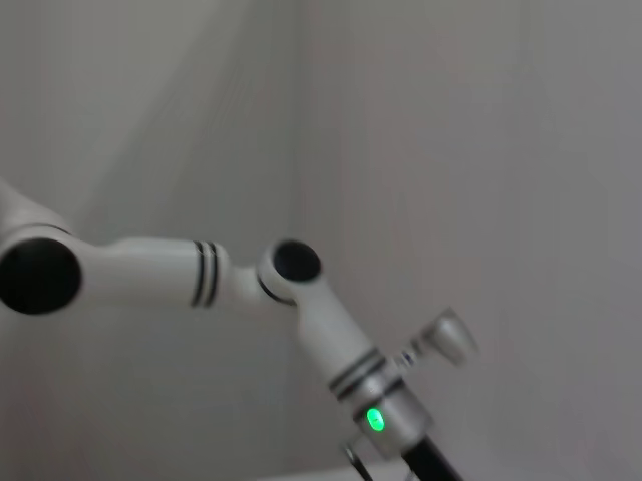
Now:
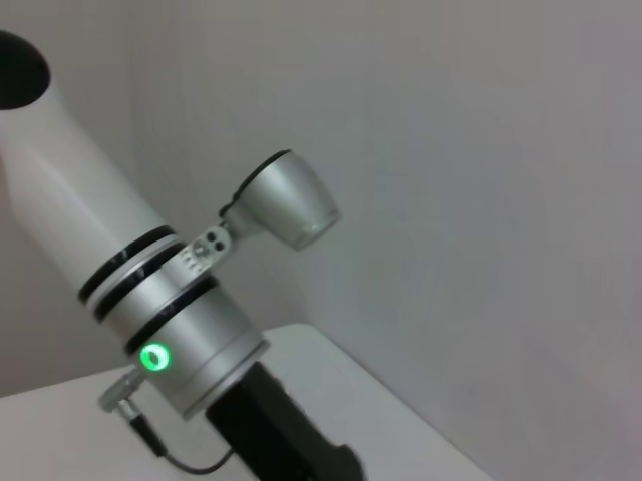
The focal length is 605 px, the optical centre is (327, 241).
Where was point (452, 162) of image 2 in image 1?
[575, 328]
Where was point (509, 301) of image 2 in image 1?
[623, 444]
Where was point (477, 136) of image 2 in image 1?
[594, 310]
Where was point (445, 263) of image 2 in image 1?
[570, 409]
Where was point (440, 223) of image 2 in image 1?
[565, 376]
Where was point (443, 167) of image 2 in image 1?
[567, 331]
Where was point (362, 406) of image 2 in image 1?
out of view
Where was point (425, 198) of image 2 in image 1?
[552, 354]
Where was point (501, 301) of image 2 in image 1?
[616, 444]
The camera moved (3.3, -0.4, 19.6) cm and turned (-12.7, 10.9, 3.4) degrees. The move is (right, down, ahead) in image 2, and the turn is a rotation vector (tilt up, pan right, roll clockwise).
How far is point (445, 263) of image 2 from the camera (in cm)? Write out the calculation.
Match in image 1: (570, 409)
Lens distortion: small
With the camera's turn undone = (570, 409) rotated by (12.7, -10.9, -3.4) degrees = (443, 255)
Parallax in y = 255 − 263 = -8 px, too small to triangulate
Depth ≈ 55.6 cm
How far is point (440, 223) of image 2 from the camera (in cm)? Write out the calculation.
Match in image 1: (565, 376)
Lens distortion: small
With the camera's turn undone = (565, 376) rotated by (12.7, -10.9, -3.4) degrees = (439, 226)
Parallax in y = 226 − 223 = 3 px, too small to triangulate
Depth ≈ 55.2 cm
